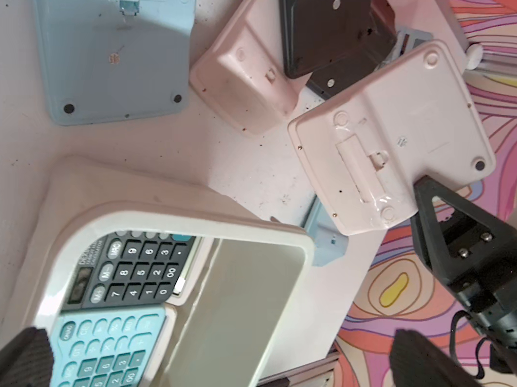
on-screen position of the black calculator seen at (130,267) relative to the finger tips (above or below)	Above.
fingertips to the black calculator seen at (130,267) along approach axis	16.3 cm.
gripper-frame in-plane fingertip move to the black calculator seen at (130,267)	Left by 9.8 cm / down by 12.4 cm.
